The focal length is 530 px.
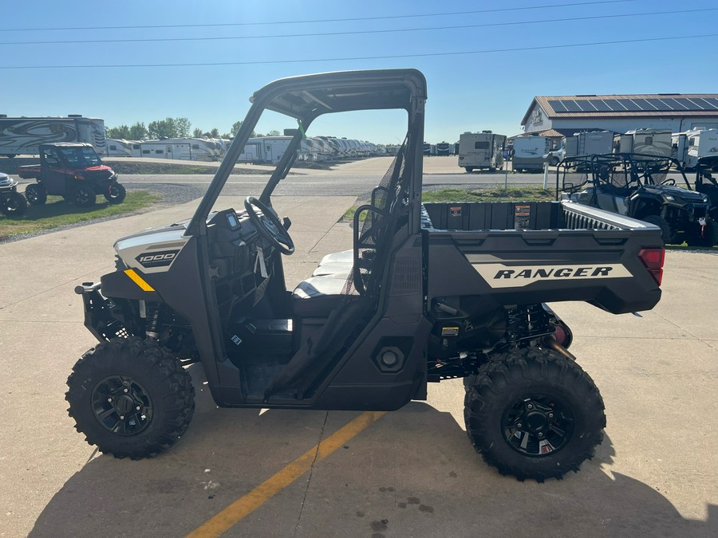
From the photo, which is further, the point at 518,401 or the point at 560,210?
the point at 560,210

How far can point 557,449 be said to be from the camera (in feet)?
9.82

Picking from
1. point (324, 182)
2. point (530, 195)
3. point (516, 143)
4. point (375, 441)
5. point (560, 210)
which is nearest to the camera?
point (375, 441)

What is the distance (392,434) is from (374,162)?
46.1 meters

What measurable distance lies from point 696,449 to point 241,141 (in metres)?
3.33

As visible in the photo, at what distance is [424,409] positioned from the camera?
153 inches

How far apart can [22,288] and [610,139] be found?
2990cm

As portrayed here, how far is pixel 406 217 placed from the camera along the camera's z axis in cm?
299

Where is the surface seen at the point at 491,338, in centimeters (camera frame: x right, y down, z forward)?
(84, 44, 334)

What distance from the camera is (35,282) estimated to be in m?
7.39

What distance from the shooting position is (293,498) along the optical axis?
9.45 ft

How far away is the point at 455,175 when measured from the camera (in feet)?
93.4

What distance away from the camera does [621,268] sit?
9.60 feet

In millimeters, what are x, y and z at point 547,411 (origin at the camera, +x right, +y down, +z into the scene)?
(1069, 809, 2992)

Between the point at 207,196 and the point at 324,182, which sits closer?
the point at 207,196

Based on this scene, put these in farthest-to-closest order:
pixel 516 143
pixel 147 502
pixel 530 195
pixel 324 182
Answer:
pixel 516 143, pixel 324 182, pixel 530 195, pixel 147 502

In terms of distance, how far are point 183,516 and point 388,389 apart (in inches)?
50.1

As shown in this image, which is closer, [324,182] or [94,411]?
[94,411]

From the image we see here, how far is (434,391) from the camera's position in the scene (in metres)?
4.17

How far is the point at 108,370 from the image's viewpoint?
10.1 feet

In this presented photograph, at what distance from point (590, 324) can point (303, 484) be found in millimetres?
3886

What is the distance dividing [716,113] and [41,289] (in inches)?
1968

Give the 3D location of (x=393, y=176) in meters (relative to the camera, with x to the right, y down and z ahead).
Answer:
(0.21, -0.55, 3.16)
